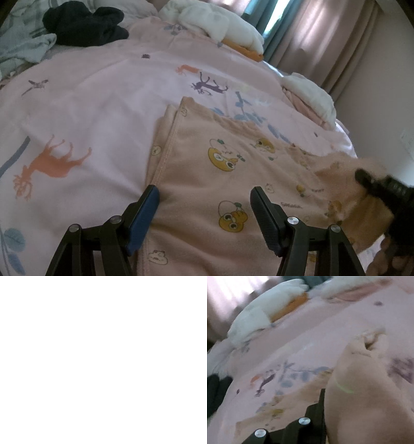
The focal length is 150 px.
<question>What's the camera depth reading for pixel (x=313, y=276) in m? Return JSON.</question>
<answer>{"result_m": 1.172}</answer>
<question>camera to pixel (x=240, y=325) longer than camera to pixel (x=318, y=369)? Return JSON.</question>
<answer>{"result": true}</answer>
<question>The held cloth at (x=371, y=426) vs pixel (x=309, y=390), which is nearer the lens? Return JSON.</question>
<answer>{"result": "held cloth at (x=371, y=426)"}</answer>
<question>Report the depth value at pixel (x=276, y=378). Give it in m. Return JSON.</question>
<answer>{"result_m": 0.399}</answer>
<question>Distance from camera to pixel (x=244, y=426): does it exceed 0.1 meters? Return JSON.</question>
<answer>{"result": true}</answer>
<question>How far away does pixel (x=223, y=390) sit from the point where this was shot in m? Return JSON.</question>
<answer>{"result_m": 0.638}</answer>
<question>Estimate the true distance between pixel (x=223, y=390) and the held cloth at (x=371, y=426). Give it in m. Return JSON.</question>
<answer>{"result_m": 0.759}</answer>
